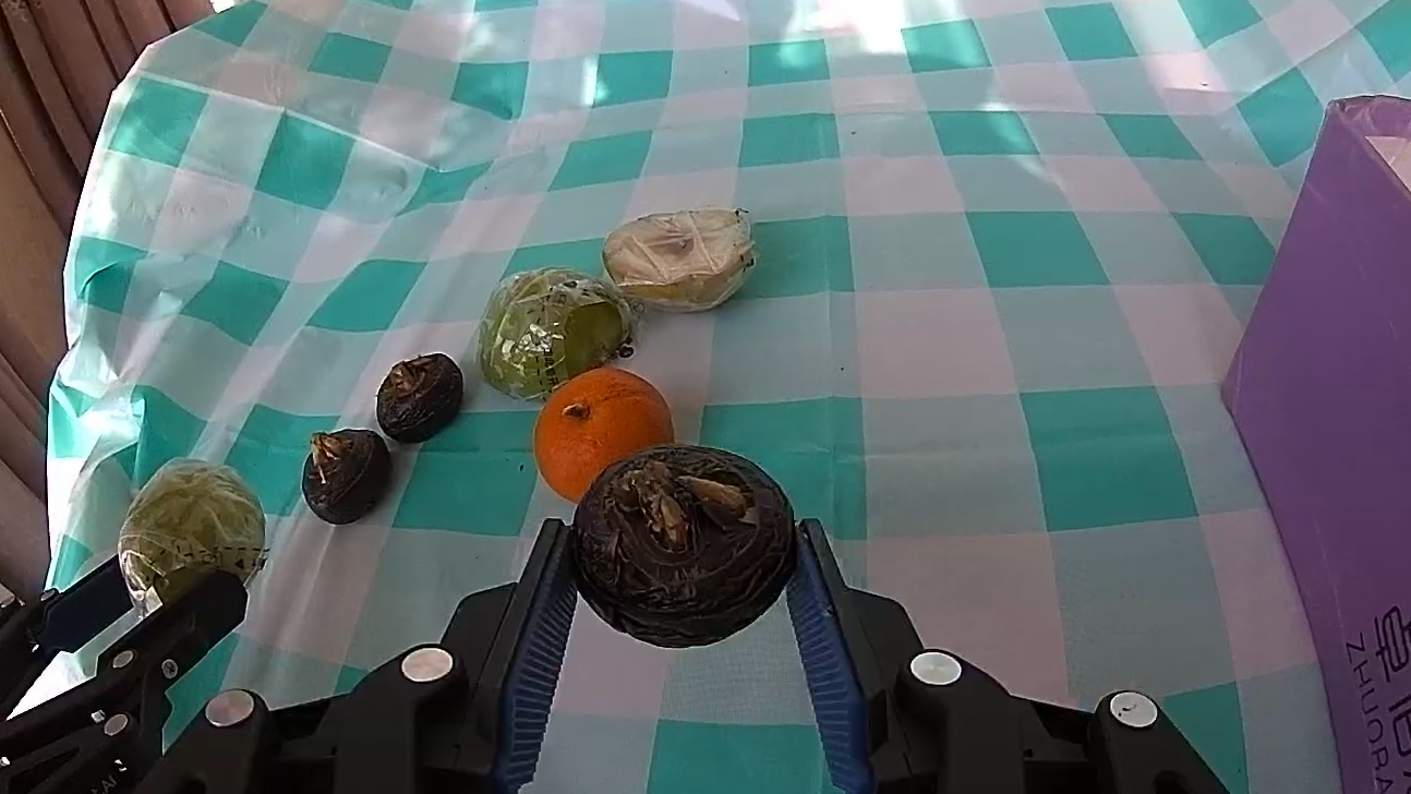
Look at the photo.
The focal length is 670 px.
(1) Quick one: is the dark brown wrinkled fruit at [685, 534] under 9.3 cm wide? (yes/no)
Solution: Yes.
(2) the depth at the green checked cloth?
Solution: 35.1 cm.
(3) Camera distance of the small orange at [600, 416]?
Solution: 19.9 cm.
